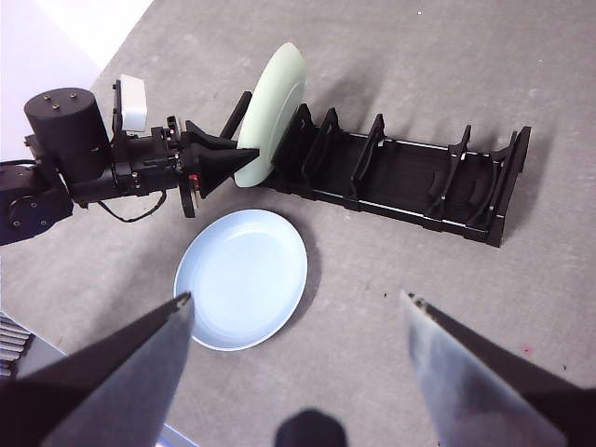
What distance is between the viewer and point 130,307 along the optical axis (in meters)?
0.632

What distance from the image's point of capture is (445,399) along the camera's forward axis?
10.6 cm

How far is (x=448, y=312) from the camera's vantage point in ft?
1.588

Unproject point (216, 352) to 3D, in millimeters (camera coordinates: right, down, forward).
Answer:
(-118, 173, 557)

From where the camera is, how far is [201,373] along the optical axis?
1.805ft

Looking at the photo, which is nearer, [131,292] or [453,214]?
[453,214]

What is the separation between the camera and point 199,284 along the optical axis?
0.600m

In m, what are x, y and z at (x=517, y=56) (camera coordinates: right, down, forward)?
(0.301, -0.236, 0.599)

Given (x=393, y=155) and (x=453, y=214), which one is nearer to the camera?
(x=453, y=214)

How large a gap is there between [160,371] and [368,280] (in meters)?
0.445

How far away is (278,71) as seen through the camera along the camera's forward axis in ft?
1.451

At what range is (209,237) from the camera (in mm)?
615

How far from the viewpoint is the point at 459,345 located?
0.322ft

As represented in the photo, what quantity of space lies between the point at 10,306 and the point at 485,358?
0.826 meters

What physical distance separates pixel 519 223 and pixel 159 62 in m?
0.739

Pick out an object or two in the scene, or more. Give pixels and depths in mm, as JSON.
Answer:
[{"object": "blue plate", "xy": [242, 277], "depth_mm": 585}, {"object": "plate rack", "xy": [411, 186], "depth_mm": 560}]

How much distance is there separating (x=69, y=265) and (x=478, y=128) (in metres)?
0.674

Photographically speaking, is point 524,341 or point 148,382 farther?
point 524,341
